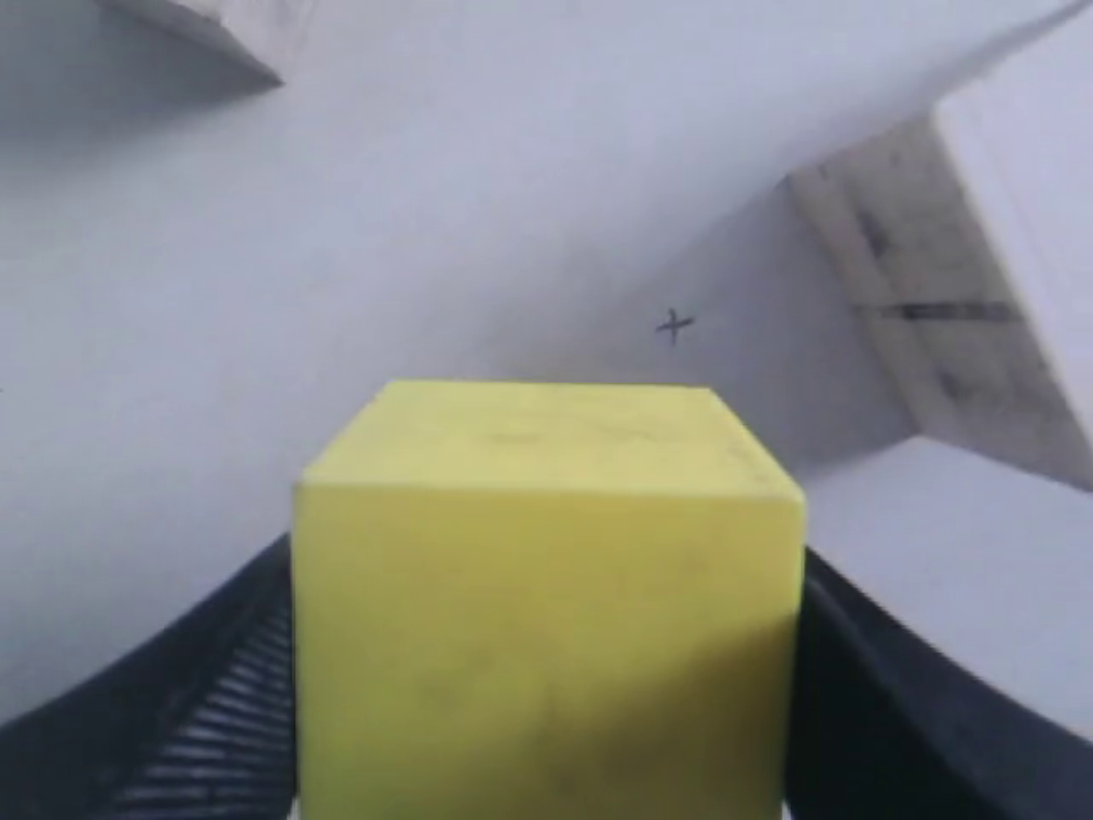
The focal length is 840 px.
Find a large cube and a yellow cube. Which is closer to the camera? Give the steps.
Large cube: pixel (1008, 257), depth ~ 14.8 cm
Yellow cube: pixel (547, 566), depth ~ 9.7 cm
Comparison: 9.7 < 14.8
Answer: yellow cube
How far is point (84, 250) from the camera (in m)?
0.22
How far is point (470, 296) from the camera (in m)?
0.22
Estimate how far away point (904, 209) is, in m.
0.17
